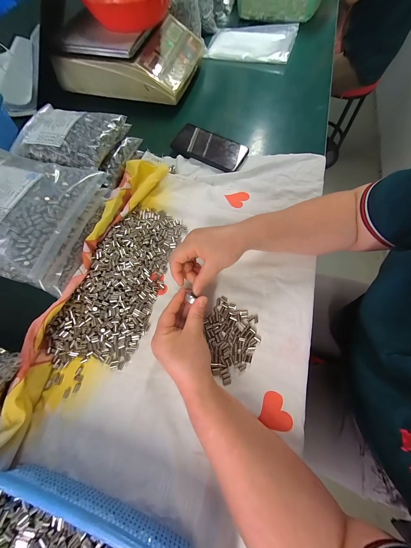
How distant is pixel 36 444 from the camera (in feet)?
0.852

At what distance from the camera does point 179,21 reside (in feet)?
1.777

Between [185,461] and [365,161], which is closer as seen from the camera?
[185,461]

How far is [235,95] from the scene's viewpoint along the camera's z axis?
53.7cm

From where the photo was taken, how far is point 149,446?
9.96 inches

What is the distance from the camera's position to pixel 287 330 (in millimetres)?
295

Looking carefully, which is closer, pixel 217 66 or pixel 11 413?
pixel 11 413

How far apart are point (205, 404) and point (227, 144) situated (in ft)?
1.564

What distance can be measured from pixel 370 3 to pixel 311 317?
1.236 metres

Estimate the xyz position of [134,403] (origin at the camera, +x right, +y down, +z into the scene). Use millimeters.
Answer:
(-94, 173, 269)

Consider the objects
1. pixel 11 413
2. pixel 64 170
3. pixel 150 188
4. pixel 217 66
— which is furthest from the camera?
pixel 217 66

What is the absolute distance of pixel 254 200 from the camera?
0.393m

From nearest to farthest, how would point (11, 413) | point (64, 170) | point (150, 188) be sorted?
1. point (11, 413)
2. point (64, 170)
3. point (150, 188)

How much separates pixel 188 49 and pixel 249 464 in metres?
0.854

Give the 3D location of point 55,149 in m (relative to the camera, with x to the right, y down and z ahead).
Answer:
(-0.247, -0.206, 0.329)

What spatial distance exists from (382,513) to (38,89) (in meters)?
1.112

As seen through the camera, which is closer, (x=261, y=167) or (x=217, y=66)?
(x=261, y=167)

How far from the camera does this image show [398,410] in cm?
18.0

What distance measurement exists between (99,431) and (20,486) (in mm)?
80

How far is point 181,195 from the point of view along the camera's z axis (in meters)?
0.401

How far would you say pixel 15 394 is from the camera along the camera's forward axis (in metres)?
0.240

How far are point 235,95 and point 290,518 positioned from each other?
780 millimetres

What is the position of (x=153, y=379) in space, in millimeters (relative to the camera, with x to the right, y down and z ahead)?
(-72, 147, 281)
